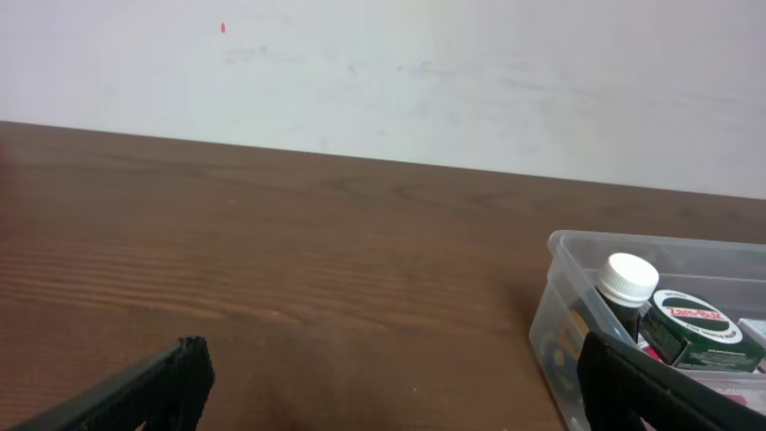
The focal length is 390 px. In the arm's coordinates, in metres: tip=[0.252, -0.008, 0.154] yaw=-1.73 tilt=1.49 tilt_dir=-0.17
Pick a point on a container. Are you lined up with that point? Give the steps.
Container: pixel (713, 269)
Spot straight below the gripper: below the picture
Gap right in the picture ≈ 0.286 m
Gap up in the picture ≈ 0.189 m
Picture right, in the arm's axes = (cos(yaw), sin(yaw)) = (cos(-1.73), sin(-1.73)) = (-0.159, -0.987)
Picture up, in the arm's axes = (-sin(yaw), cos(yaw)) = (0.987, -0.159)
Move = gap right · picture right + gap up · picture up = 0.286 · (-0.159, -0.987) + 0.189 · (0.987, -0.159) = (0.141, -0.312) m
Goal = tip + move = (0.252, -0.008) + (0.141, -0.312) = (0.393, -0.320) m
Length of the move = √(0.141² + (-0.312)²) = 0.342 m
Lined up (within 0.02 m)? 0.342 ≥ 0.02, so no
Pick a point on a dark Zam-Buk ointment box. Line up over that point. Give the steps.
Dark Zam-Buk ointment box: pixel (695, 337)
Spot straight below the gripper: below the picture
Gap right in the picture ≈ 0.222 m
Gap up in the picture ≈ 0.117 m
Picture right, in the arm's axes = (cos(yaw), sin(yaw)) = (cos(-1.73), sin(-1.73)) = (-0.159, -0.987)
Picture up, in the arm's axes = (-sin(yaw), cos(yaw)) = (0.987, -0.159)
Move = gap right · picture right + gap up · picture up = 0.222 · (-0.159, -0.987) + 0.117 · (0.987, -0.159) = (0.080, -0.238) m
Goal = tip + move = (0.252, -0.008) + (0.080, -0.238) = (0.332, -0.246) m
Length of the move = √(0.080² + (-0.238)²) = 0.251 m
Already lined up (within 0.02 m)? 0.251 ≥ 0.02, so no
